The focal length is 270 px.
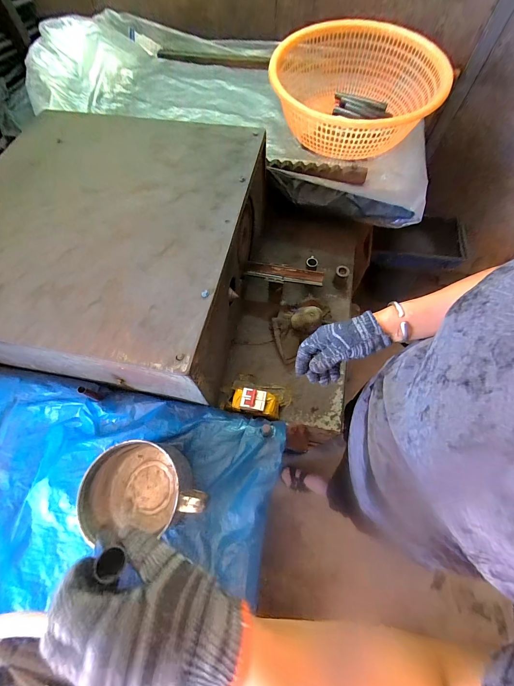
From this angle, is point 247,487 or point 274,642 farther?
point 247,487

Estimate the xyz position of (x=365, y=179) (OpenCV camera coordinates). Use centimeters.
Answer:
(26.2, -39.5, 66.4)

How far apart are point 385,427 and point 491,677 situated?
0.639 feet

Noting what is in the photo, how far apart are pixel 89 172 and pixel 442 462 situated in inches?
27.69

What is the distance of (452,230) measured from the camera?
1.210 metres

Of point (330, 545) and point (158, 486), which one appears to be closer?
point (158, 486)

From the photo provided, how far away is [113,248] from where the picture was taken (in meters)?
0.456

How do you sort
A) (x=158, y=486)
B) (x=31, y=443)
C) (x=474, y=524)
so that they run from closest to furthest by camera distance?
(x=474, y=524) → (x=158, y=486) → (x=31, y=443)

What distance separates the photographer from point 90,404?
0.490 metres

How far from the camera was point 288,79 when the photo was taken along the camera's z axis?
788 mm

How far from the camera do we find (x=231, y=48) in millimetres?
891

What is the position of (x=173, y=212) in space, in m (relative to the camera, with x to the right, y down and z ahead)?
(-0.151, -0.235, 0.494)

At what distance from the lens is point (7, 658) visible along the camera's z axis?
0.295m

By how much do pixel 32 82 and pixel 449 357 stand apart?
1138 mm

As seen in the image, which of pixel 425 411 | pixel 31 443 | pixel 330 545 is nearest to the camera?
pixel 425 411

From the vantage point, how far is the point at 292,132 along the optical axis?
710 millimetres

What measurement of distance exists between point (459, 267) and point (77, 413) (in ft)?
5.305

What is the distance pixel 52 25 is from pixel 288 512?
5.719 feet

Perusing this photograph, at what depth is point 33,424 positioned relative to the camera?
0.490m

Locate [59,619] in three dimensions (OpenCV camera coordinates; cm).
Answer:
(-12.7, 17.8, 17.7)

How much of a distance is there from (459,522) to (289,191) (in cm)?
70.5

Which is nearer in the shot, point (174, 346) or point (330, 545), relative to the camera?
point (174, 346)

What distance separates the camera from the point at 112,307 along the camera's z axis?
419 millimetres
